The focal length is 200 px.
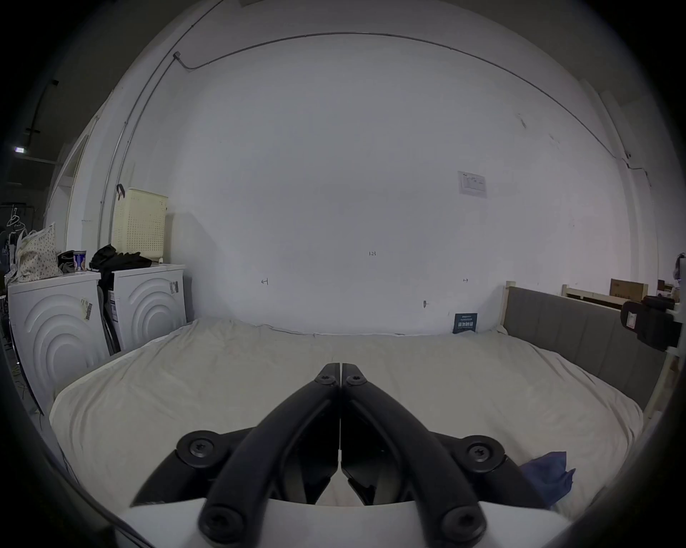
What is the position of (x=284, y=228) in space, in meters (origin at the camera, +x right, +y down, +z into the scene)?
(-0.355, -0.285, 1.176)

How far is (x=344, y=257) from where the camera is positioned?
1172 millimetres

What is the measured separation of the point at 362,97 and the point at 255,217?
1.128m

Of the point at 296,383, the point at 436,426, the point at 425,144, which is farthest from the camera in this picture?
the point at 425,144

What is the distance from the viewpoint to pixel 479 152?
1065mm

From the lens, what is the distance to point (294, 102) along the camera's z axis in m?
1.090

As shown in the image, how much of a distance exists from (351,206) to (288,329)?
2.777 feet

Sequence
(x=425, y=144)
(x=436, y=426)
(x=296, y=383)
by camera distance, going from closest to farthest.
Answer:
(x=436, y=426)
(x=296, y=383)
(x=425, y=144)

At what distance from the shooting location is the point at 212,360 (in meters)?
0.642

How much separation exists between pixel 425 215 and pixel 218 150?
1.543m

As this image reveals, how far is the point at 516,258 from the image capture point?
111.1 cm

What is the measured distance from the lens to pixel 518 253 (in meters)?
1.106

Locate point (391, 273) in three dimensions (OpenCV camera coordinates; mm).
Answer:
(282, -10, 1166)

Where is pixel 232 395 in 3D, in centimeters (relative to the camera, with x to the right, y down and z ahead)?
(-33.2, 36.0, 48.2)

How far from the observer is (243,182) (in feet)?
3.817

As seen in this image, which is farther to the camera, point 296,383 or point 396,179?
point 396,179

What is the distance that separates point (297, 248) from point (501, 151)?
168.2 cm

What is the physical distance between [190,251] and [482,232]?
6.692 feet

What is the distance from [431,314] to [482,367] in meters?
0.529

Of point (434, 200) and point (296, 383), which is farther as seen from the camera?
point (434, 200)

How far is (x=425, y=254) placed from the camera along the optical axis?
1.149 metres

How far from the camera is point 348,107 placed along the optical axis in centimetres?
108.2

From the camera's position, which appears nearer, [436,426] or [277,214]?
[436,426]
